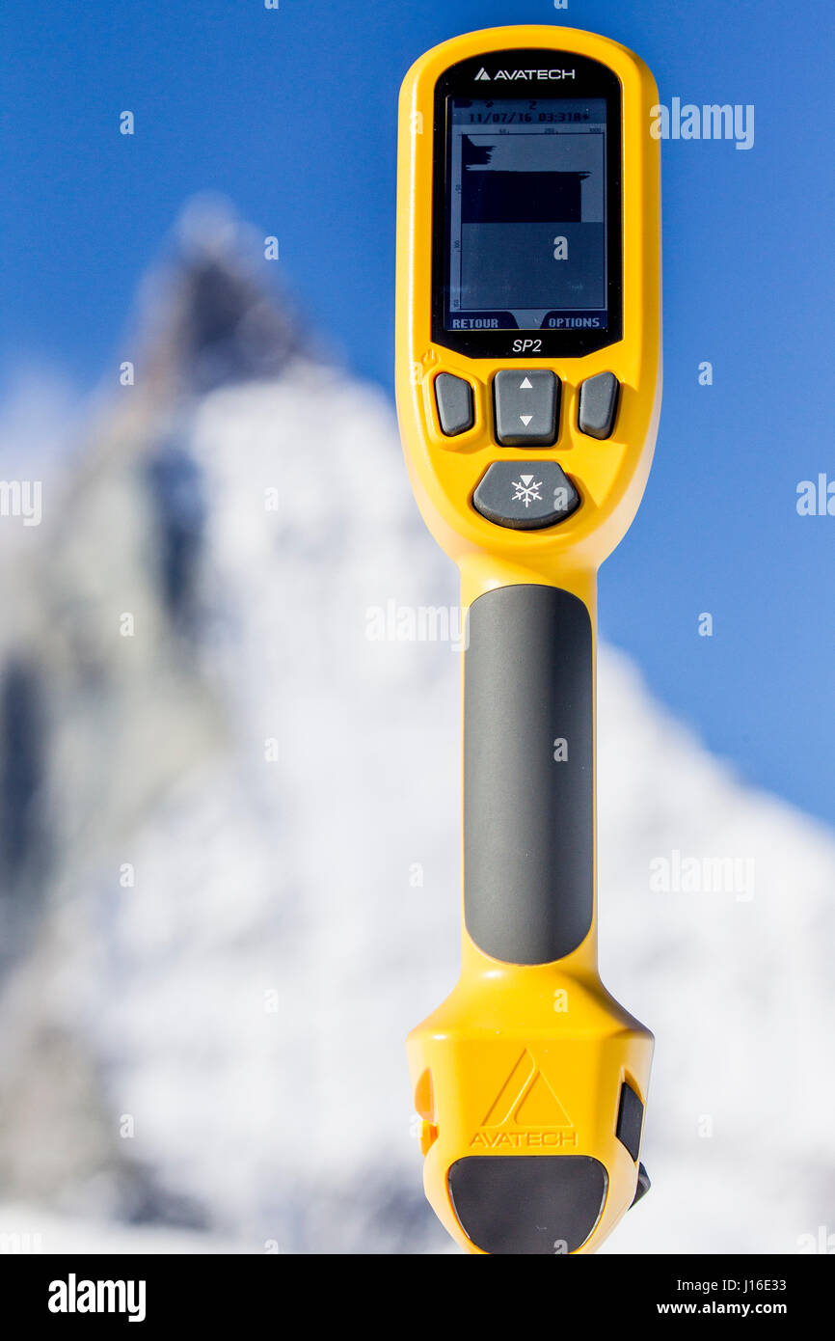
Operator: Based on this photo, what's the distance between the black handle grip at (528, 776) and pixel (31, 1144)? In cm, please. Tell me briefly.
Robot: Around 20.2 centimeters, point to point.
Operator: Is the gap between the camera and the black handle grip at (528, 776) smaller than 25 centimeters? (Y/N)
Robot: N
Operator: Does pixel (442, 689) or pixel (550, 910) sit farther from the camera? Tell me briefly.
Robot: Pixel (442, 689), it's more distant.
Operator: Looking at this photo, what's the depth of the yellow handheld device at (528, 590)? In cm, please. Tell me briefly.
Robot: The depth is 53.3 centimeters.
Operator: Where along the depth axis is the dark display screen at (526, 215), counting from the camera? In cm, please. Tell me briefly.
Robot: Looks like 54.0 centimeters.
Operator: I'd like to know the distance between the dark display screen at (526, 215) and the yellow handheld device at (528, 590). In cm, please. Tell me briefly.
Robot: I'd say 10.3 centimeters.
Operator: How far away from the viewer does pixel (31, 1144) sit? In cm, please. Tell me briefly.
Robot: Looks like 60.2 centimeters.
